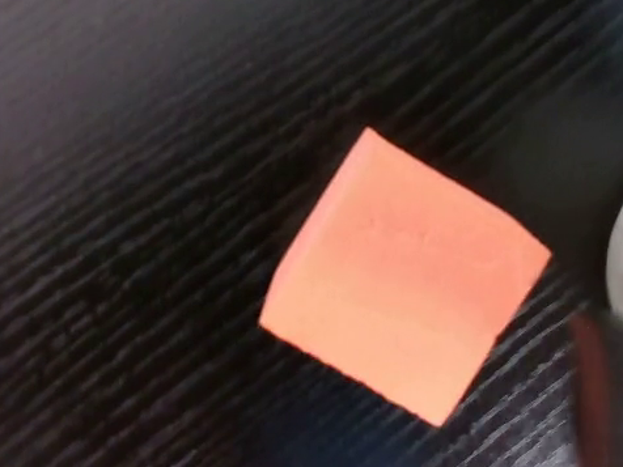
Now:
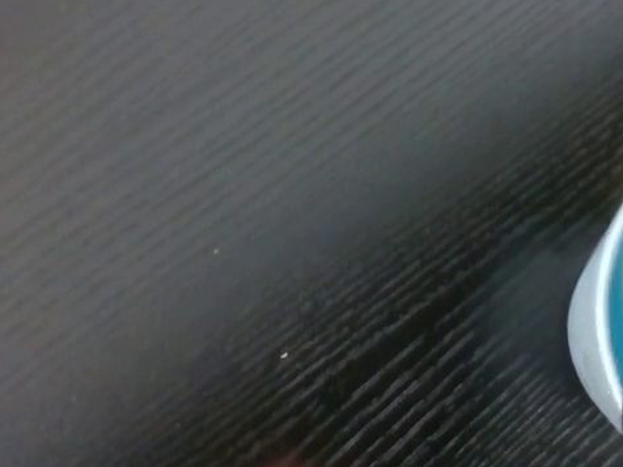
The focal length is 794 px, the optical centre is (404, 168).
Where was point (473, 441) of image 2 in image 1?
out of view
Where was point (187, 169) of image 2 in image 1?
out of view
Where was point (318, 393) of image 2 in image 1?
[440, 32]
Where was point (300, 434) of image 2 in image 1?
[415, 85]
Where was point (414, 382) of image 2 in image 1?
[570, 25]
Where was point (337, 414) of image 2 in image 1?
[464, 61]
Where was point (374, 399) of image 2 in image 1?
[516, 44]
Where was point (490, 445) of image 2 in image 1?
out of view
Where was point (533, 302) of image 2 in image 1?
out of view
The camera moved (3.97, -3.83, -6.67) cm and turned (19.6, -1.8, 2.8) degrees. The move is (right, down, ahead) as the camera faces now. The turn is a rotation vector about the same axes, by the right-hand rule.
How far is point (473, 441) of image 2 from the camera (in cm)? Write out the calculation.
Match in image 1: out of view, so can't triangulate
Depth by eye ≈ 24.1 cm
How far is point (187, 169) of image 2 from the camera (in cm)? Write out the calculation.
Match in image 1: out of view, so can't triangulate
Depth by eye ≈ 26.3 cm
